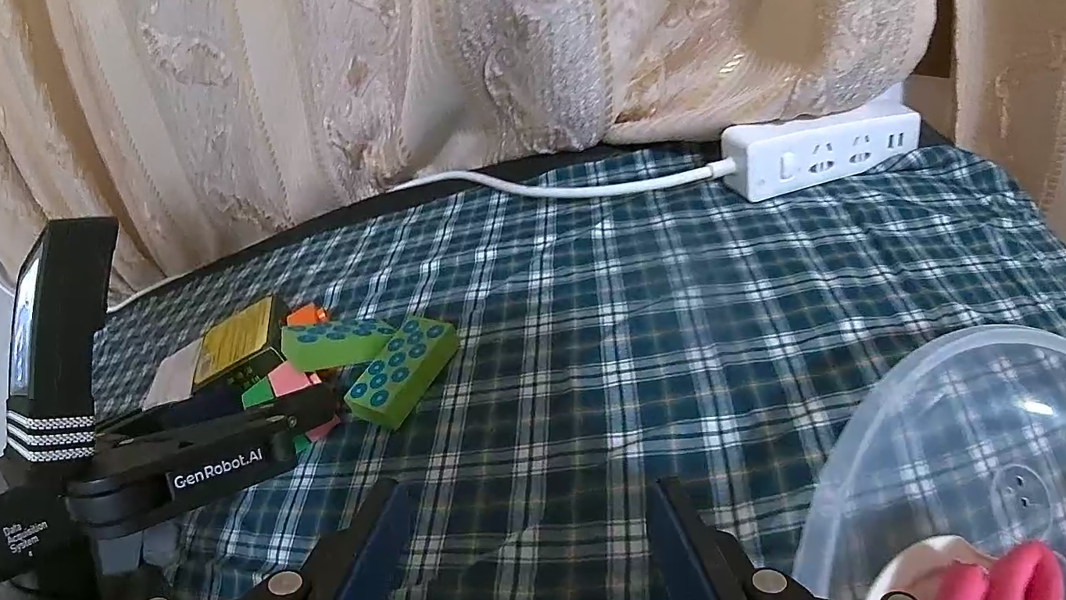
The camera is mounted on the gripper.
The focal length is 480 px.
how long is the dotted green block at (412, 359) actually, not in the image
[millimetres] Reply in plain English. Roughly 63 mm.
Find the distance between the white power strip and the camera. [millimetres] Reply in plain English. That's 258 mm.
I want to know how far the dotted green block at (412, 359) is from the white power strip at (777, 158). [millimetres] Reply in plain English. approx 251 mm
